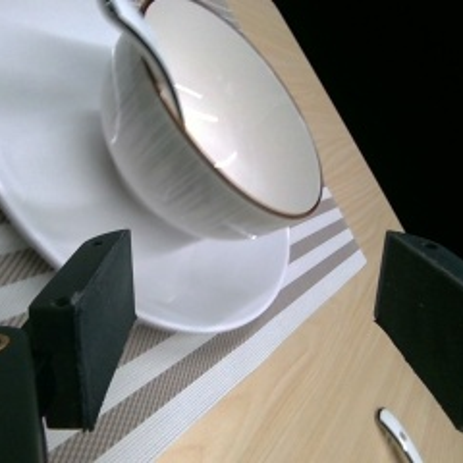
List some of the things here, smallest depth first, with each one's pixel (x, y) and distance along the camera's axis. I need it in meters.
- white bowl: [242, 163]; 0.232 m
- metal utensil handle: [388, 421]; 0.288 m

